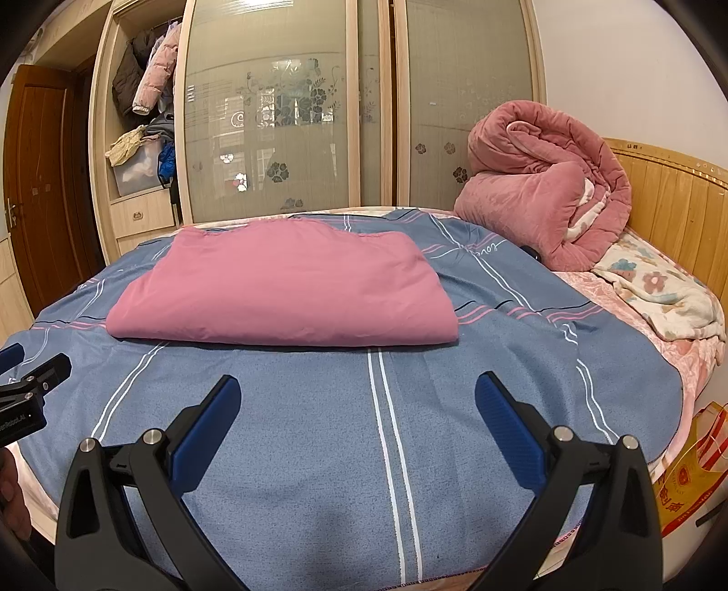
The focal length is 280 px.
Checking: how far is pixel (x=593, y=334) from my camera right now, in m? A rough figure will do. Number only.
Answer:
0.32
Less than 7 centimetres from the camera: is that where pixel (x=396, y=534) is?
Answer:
no
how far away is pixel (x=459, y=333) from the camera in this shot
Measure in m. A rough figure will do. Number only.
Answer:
0.35
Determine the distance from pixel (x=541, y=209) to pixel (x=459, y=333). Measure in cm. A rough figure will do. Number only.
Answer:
51
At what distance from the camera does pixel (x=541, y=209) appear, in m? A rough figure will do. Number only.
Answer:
0.61
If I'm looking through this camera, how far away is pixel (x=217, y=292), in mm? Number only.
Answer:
326
